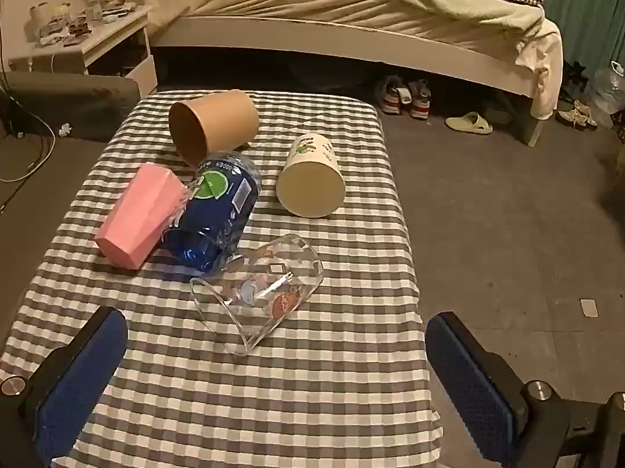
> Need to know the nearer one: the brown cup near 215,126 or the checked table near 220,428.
The checked table
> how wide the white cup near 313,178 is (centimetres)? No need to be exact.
7 cm
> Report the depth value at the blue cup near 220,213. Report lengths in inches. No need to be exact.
12 in
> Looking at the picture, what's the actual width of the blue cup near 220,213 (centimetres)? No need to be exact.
6 cm
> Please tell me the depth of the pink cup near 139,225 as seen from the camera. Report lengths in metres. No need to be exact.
0.32 m
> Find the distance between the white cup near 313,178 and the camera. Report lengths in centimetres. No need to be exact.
36 cm
